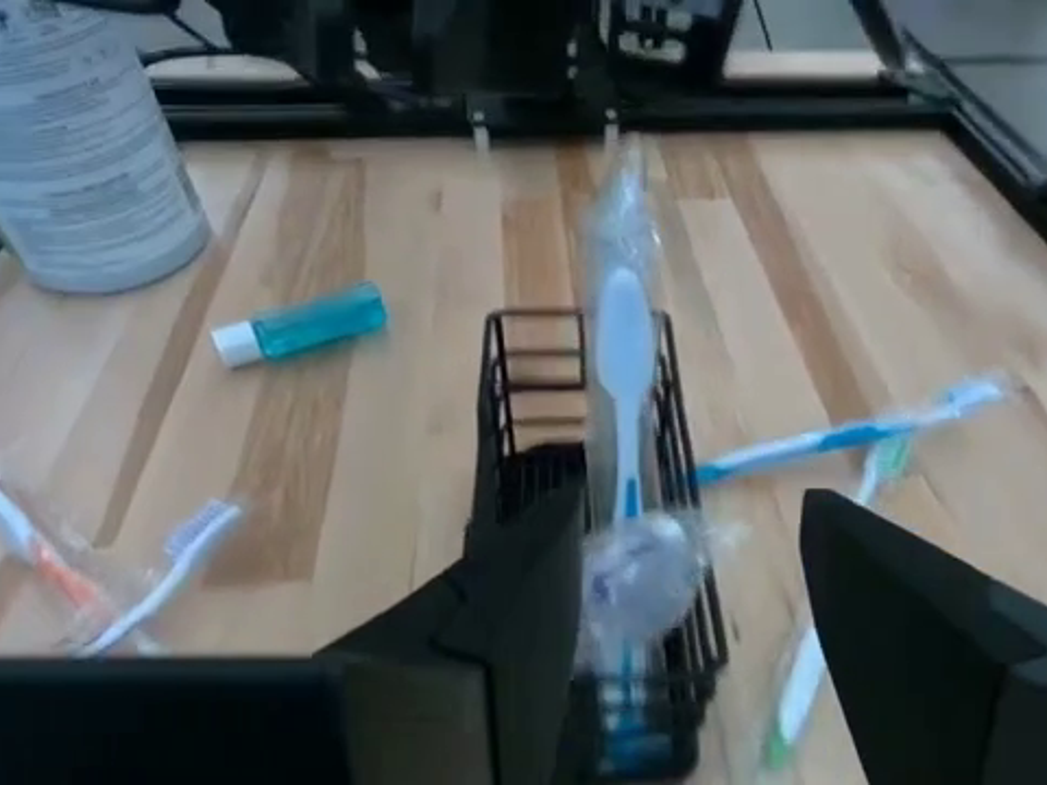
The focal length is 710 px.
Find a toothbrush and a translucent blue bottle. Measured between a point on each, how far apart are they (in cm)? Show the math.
Toothbrush: pixel (622, 349), depth ≈ 16.7 cm
Translucent blue bottle: pixel (289, 330), depth ≈ 39.1 cm
Offset across the image ≈ 18.8 cm
Depth offset = 39.1 - 16.7 = 22.4 cm
Distance = √(offset across the image² + depth offset²) = √(18.8² + 22.4²) = 29.2 cm
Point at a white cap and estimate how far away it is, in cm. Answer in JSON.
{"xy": [236, 339], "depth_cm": 38.3}
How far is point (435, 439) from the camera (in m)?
0.37
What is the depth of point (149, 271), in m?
0.43
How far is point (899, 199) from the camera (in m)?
0.56
